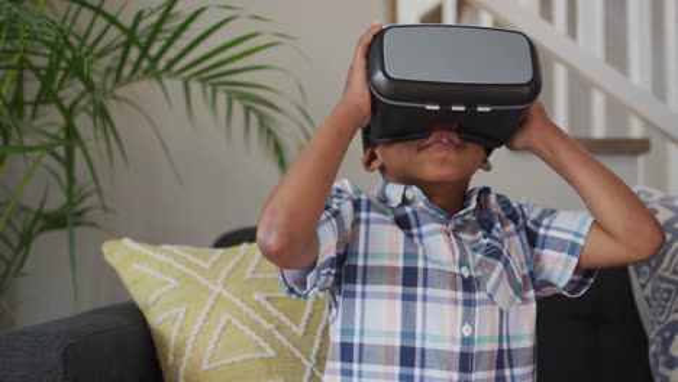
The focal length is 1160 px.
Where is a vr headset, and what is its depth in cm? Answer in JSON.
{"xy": [449, 81], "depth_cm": 123.5}
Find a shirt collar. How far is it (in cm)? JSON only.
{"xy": [419, 196], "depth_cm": 135.3}
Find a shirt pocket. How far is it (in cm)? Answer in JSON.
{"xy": [499, 274], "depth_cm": 132.8}
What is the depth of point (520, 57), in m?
1.260
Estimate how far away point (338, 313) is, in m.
1.328
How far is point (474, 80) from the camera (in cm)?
123.8
